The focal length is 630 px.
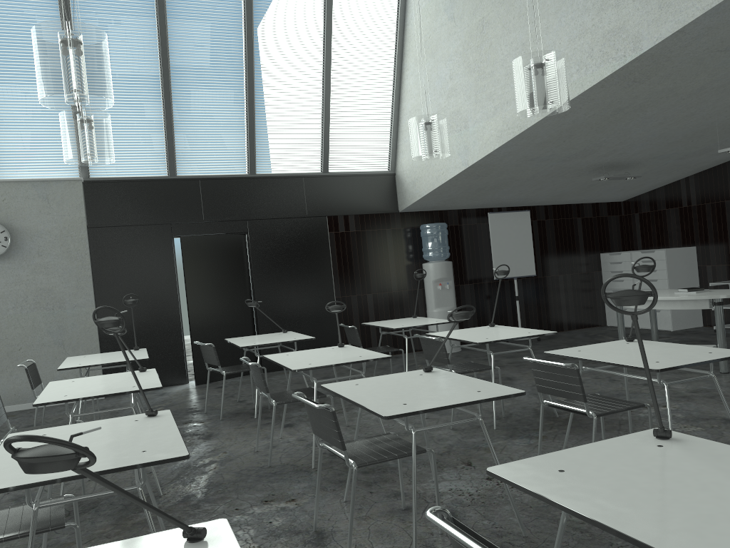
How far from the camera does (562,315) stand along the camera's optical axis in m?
9.86

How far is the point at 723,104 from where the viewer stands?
6.15 metres

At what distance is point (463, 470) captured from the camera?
12.6ft

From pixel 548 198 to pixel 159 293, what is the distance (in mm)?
5642

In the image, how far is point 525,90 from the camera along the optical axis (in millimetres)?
4300

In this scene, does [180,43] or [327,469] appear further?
[180,43]

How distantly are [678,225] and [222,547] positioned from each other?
943 centimetres

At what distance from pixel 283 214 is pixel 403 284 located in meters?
1.95

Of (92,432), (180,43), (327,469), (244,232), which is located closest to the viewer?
(92,432)

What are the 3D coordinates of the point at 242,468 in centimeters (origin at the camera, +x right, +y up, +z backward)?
(-82, -130, -423)

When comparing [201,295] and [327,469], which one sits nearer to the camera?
[327,469]

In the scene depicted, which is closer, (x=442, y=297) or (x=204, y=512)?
(x=204, y=512)

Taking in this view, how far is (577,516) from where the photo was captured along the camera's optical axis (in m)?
1.52

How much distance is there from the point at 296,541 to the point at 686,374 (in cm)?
449

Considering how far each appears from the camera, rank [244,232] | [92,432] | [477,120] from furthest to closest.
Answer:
[244,232], [477,120], [92,432]

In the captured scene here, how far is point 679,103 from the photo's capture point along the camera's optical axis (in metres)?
5.96

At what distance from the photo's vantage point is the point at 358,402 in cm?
291

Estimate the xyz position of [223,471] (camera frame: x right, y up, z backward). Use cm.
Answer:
(-94, -131, -420)

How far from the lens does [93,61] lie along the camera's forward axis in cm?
323

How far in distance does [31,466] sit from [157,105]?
7080 mm

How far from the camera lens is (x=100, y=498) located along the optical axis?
386 cm

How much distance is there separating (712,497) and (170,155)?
23.7 ft

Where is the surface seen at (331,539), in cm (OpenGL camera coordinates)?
(-16, -127, -303)
